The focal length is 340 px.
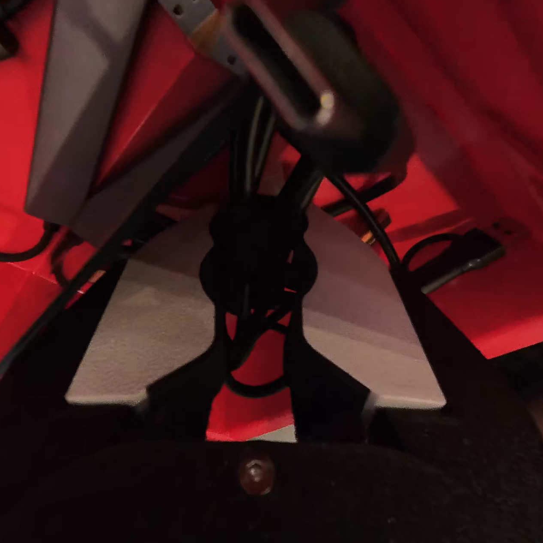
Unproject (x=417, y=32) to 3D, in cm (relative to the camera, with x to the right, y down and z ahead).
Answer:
(3.0, -4.9, 6.5)

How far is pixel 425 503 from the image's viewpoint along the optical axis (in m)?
0.052

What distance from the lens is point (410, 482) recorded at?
5.3 centimetres

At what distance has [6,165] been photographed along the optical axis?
126 millimetres

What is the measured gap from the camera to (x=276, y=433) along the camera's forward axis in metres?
0.361

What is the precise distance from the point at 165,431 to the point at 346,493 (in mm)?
30

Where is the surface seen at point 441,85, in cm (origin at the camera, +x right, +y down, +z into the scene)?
(4.0, -4.5, 7.8)

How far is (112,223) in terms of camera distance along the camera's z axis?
13.2 centimetres

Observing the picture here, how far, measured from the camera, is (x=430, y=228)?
0.157 metres

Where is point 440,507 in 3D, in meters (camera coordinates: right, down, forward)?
(0.022, 0.031, 0.051)

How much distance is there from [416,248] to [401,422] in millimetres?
111

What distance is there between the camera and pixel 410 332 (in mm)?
79

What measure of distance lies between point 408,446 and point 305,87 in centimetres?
5.8

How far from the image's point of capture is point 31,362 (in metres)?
0.069

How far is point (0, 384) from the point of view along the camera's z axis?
6.5cm
